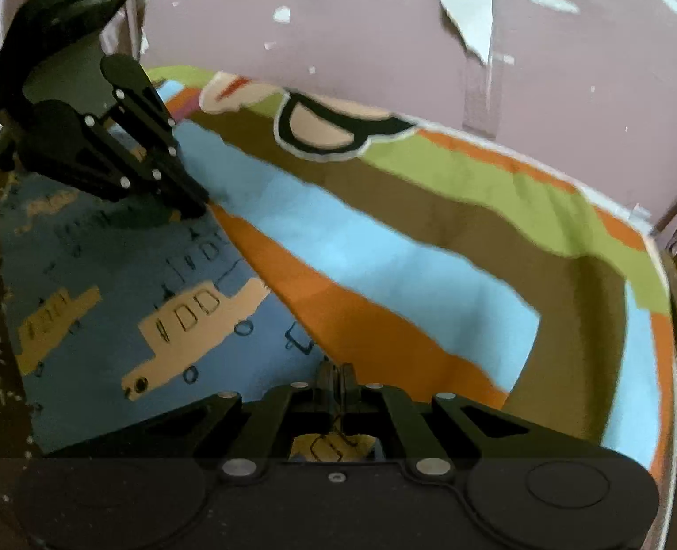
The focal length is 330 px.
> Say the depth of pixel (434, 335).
181 mm.
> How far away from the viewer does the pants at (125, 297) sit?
177 mm.
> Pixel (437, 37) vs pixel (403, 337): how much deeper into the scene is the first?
123 mm.
